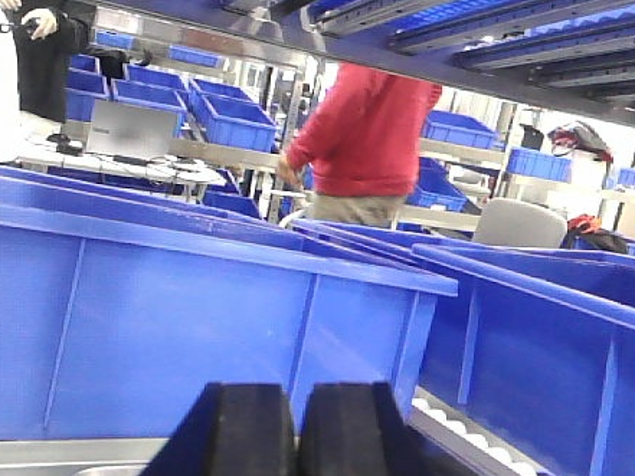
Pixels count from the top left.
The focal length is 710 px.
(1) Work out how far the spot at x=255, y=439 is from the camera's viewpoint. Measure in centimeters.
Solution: 9.9 centimeters
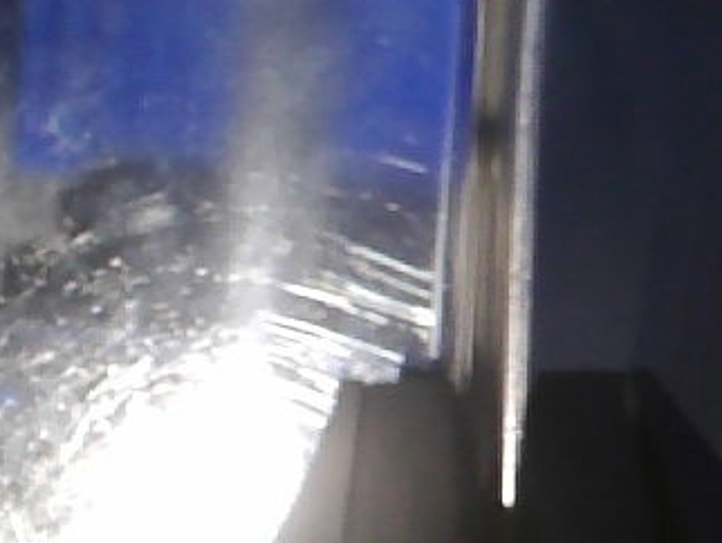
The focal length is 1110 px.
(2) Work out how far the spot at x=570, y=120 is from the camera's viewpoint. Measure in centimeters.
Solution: 28.5 centimeters
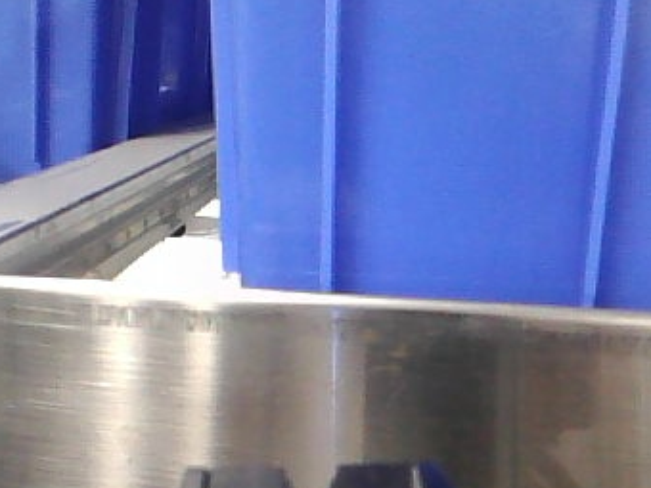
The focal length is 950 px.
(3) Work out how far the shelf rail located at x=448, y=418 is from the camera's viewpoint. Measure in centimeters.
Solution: 22.3 centimeters
